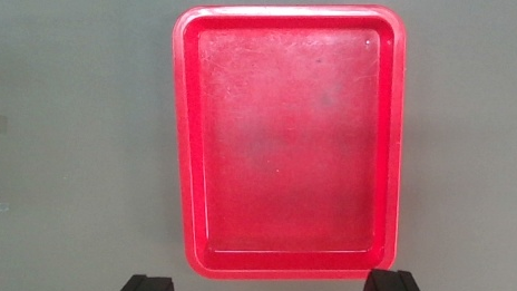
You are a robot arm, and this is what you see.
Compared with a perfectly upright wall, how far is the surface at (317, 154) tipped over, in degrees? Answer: 90
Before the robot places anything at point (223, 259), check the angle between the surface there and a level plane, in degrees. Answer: 64
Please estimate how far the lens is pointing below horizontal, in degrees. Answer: 76
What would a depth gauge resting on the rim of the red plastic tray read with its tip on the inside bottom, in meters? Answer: 0.027
